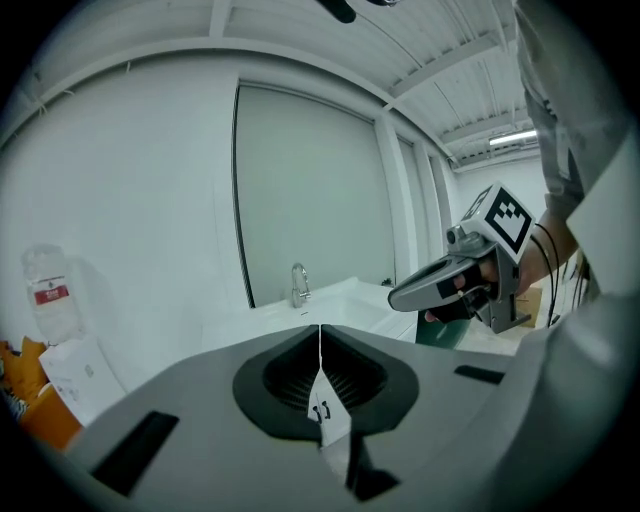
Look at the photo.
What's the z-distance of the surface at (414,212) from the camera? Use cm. The surface at (414,212) sits about 196.3 cm away.
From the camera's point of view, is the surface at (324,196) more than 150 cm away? No.
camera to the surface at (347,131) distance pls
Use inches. The camera is 51.9 in from the surface at (347,131).
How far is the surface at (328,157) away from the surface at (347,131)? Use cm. I'd say 50.7 cm.
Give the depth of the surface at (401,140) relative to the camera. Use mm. 1897 mm.
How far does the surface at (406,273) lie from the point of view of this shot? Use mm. Close to 1623 mm.
